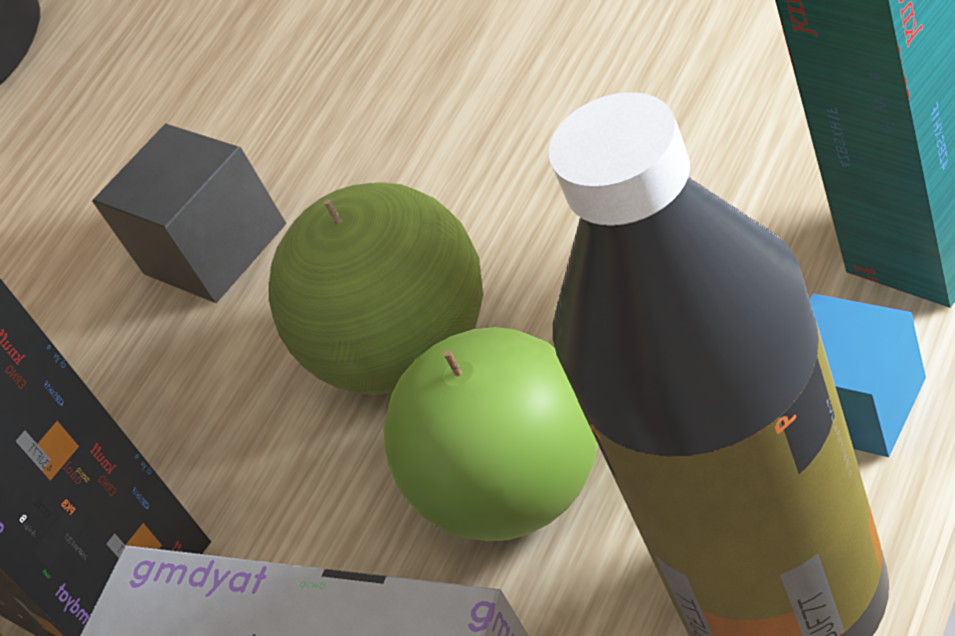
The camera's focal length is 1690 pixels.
Checking: how far is the cube at (870, 368) from my camera right now?
=> Roughly 525 mm from the viewpoint.
Checking: how far is pixel (189, 621) from my camera right now?
=> Roughly 489 mm from the viewpoint.
Checking: how far is the bottle at (708, 389) from my camera right now?
=> Roughly 403 mm from the viewpoint.
Checking: how far is pixel (840, 389) from my camera right now?
=> Roughly 525 mm from the viewpoint.
